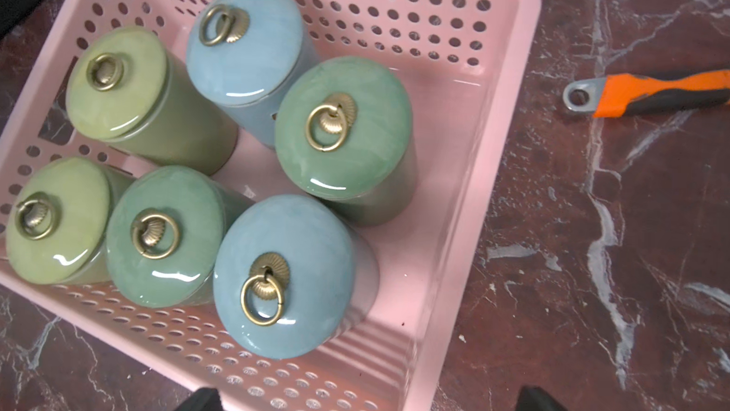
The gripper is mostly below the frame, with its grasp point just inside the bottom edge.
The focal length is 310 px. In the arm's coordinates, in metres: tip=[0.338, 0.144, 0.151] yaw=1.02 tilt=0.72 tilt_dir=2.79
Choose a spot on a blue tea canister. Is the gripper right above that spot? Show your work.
Blue tea canister: at (296, 268)
Where the gripper would land: (400, 347)
Error right in the picture ≈ -0.044 m
Error up in the picture ≈ 0.043 m
Picture right, in the arm's axes = (cos(yaw), sin(yaw)) = (cos(1.02), sin(1.02)) = (0.523, 0.852)
Picture up, in the arm's axes = (-sin(yaw), cos(yaw)) = (-0.852, 0.523)
Move = error right × picture right + error up × picture up = -0.044 × (0.523, 0.852) + 0.043 × (-0.852, 0.523) = (-0.060, -0.015) m
New position = tip + move = (0.338, 0.144) + (-0.060, -0.015) = (0.278, 0.129) m
Length of the move = √((-0.060)² + (-0.015)²) = 0.062 m
Lined up (within 0.02 m)? 0.062 ≥ 0.02, so no
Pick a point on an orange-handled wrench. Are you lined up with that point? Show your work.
Orange-handled wrench: at (621, 94)
Where the gripper would land: (400, 347)
Error right in the picture ≈ 0.156 m
Error up in the picture ≈ 0.160 m
Picture right, in the arm's axes = (cos(yaw), sin(yaw)) = (cos(1.02), sin(1.02)) = (0.523, 0.852)
Picture up, in the arm's axes = (-sin(yaw), cos(yaw)) = (-0.852, 0.523)
Move = error right × picture right + error up × picture up = 0.156 × (0.523, 0.852) + 0.160 × (-0.852, 0.523) = (-0.055, 0.217) m
New position = tip + move = (0.338, 0.144) + (-0.055, 0.217) = (0.283, 0.361) m
Length of the move = √((-0.055)² + 0.217²) = 0.224 m
Lined up (within 0.02 m)? 0.224 ≥ 0.02, so no
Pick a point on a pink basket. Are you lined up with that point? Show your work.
Pink basket: at (444, 24)
Where the gripper would land: (400, 347)
Error right in the picture ≈ 0.037 m
Error up in the picture ≈ 0.198 m
Picture right, in the arm's axes = (cos(yaw), sin(yaw)) = (cos(1.02), sin(1.02)) = (0.523, 0.852)
Picture up, in the arm's axes = (-sin(yaw), cos(yaw)) = (-0.852, 0.523)
Move = error right × picture right + error up × picture up = 0.037 × (0.523, 0.852) + 0.198 × (-0.852, 0.523) = (-0.149, 0.135) m
New position = tip + move = (0.338, 0.144) + (-0.149, 0.135) = (0.189, 0.279) m
Length of the move = √((-0.149)² + 0.135²) = 0.201 m
Lined up (within 0.02 m)? 0.201 ≥ 0.02, so no
